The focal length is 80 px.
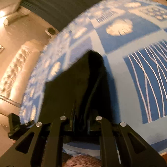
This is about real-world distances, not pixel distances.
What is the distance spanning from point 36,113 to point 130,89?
0.519m

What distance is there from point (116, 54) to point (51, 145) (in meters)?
0.237

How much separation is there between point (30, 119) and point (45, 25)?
124.06 inches

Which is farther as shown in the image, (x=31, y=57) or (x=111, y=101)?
(x=31, y=57)

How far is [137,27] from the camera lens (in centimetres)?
17.4

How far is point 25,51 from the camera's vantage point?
130.2 centimetres

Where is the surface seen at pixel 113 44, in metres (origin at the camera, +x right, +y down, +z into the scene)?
(0.099, -0.127, 0.224)

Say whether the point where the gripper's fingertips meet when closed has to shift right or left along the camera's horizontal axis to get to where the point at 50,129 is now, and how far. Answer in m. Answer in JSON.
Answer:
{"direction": "left", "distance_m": 0.028}

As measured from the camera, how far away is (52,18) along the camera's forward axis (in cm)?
191.5

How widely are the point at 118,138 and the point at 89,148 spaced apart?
0.132 m

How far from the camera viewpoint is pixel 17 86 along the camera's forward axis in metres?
0.989

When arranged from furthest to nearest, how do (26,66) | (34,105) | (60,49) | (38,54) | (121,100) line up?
(38,54) > (26,66) > (60,49) > (34,105) > (121,100)

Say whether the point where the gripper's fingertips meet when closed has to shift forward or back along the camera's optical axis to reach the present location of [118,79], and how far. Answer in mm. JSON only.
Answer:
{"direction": "forward", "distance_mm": 43}

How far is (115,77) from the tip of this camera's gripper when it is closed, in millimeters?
105

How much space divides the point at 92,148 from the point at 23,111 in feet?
3.321

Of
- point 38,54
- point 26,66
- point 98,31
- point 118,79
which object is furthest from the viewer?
point 38,54

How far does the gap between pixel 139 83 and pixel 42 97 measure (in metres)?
0.479

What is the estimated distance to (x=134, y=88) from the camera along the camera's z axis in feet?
0.451

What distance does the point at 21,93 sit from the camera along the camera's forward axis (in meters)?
0.999

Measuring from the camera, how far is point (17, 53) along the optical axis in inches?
46.96

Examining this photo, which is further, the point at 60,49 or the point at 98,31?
the point at 60,49

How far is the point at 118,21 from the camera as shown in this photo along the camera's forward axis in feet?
0.834

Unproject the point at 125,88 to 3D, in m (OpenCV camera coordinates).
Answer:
(0.088, 0.010, 0.152)

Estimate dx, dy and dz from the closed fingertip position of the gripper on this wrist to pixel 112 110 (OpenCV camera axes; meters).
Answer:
(0.063, 0.021, 0.021)

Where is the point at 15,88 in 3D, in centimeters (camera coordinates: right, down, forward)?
(-111.6, 7.9, 95.1)

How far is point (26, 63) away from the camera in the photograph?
124.4cm

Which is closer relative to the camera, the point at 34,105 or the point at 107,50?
the point at 107,50
